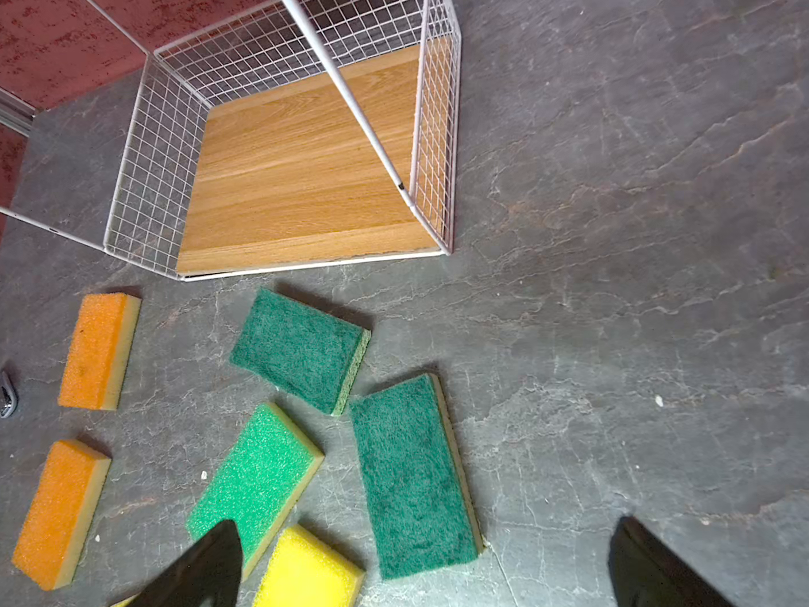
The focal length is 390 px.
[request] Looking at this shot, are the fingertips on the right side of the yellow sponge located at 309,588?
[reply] yes
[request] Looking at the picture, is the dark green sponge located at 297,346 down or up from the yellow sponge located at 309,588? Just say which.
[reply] up
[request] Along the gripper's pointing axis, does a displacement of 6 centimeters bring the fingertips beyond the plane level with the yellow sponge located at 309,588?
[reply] no
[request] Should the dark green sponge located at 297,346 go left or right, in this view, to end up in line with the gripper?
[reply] right
